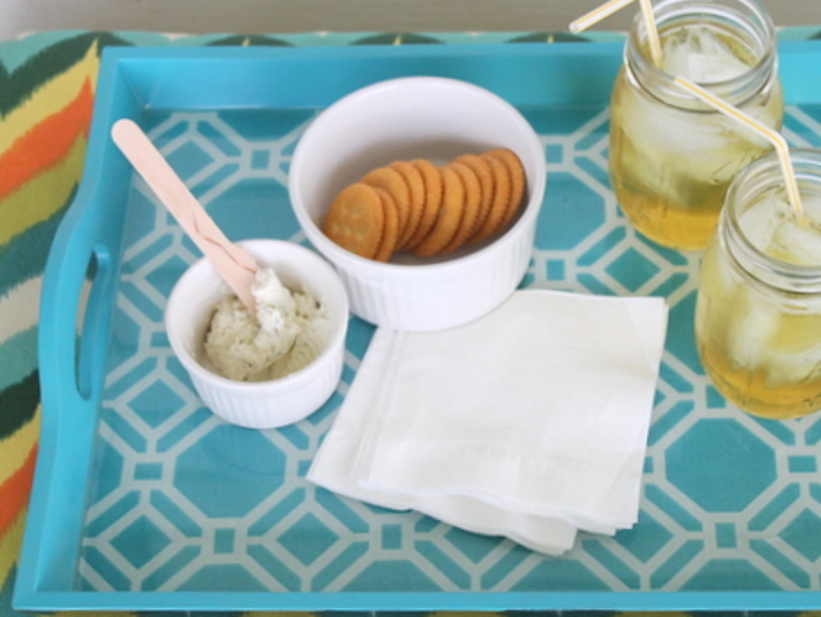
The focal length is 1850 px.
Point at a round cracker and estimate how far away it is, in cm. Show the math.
Location: (427, 203)
Endpoints: (413, 250), (432, 164)
Span in the image = √((432 − 413)² + (250 − 164)²) = 88 px
True span ≈ 3.7 cm
Distance from the camera = focal length × true span ÷ span in the image = 1850 × 3.7 ÷ 88 = 77.8 cm
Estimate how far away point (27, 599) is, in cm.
73.6
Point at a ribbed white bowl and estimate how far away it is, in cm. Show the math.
Location: (438, 142)
Endpoints: (380, 83), (458, 325)
Span in the image = √((458 − 380)² + (325 − 83)²) = 254 px
True span ≈ 10.9 cm
Distance from the camera = focal length × true span ÷ span in the image = 1850 × 10.9 ÷ 254 = 79.4 cm
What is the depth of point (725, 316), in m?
0.753
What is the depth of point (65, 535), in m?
0.754
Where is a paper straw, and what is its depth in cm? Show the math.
Location: (759, 130)
Endpoints: (676, 78), (802, 199)
Span in the image = √((802 − 676)² + (199 − 78)²) = 175 px
True span ≈ 6.7 cm
Distance from the camera = focal length × true span ÷ span in the image = 1850 × 6.7 ÷ 175 = 70.8 cm
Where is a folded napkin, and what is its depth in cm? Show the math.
Location: (508, 420)
Endpoints: (311, 467), (655, 384)
Span in the image = √((655 − 311)² + (467 − 384)²) = 354 px
True span ≈ 15.0 cm
Distance from the camera = focal length × true span ÷ span in the image = 1850 × 15.0 ÷ 354 = 78.4 cm
